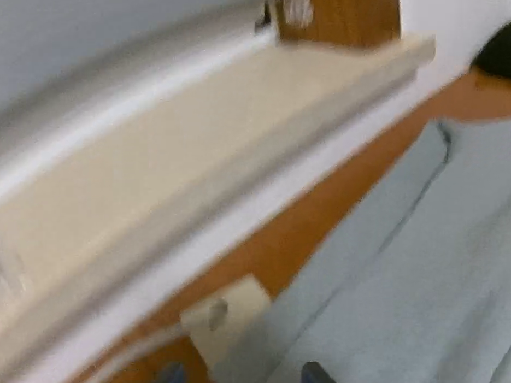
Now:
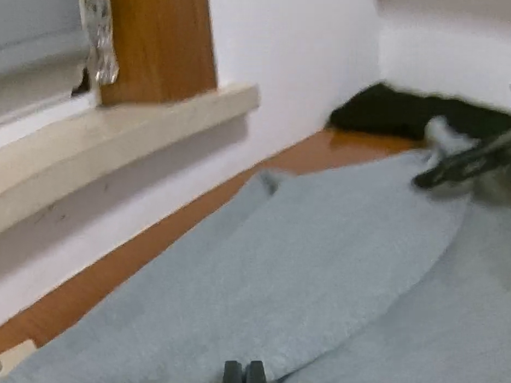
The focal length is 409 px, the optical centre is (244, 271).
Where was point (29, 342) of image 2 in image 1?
[250, 278]
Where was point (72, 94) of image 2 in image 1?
[255, 27]
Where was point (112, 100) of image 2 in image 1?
[293, 34]
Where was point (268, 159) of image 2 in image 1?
[430, 99]
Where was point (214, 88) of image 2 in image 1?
[398, 38]
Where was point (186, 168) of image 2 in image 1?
[368, 110]
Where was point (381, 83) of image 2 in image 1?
out of view
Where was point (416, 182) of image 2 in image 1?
out of view
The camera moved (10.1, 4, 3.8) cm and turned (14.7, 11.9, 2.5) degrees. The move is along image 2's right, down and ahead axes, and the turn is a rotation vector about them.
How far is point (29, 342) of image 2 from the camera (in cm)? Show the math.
Same point in image 1: (250, 278)
Lens distortion: too large to triangulate
Depth by eye ≈ 26.9 cm
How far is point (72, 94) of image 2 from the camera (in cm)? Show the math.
Same point in image 1: (255, 27)
Lens distortion: too large to triangulate
Depth by eye ≈ 37.7 cm
